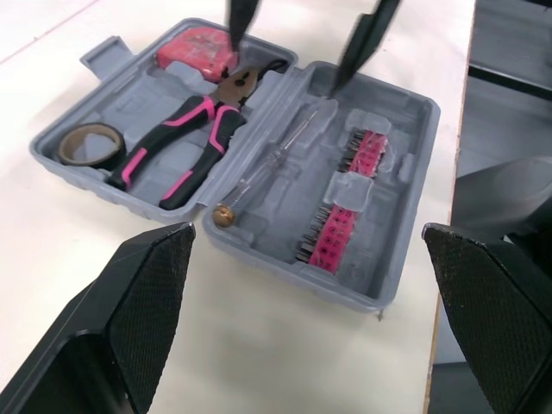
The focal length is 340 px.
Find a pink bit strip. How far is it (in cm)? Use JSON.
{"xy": [365, 163], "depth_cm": 24.5}
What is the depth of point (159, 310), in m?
0.074
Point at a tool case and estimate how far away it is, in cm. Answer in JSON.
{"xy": [139, 94], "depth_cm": 27.1}
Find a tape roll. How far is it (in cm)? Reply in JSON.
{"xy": [73, 140], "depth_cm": 23.6}
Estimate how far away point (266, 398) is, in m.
0.169
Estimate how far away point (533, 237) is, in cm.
35.5
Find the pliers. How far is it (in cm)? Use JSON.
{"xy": [221, 107], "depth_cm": 26.1}
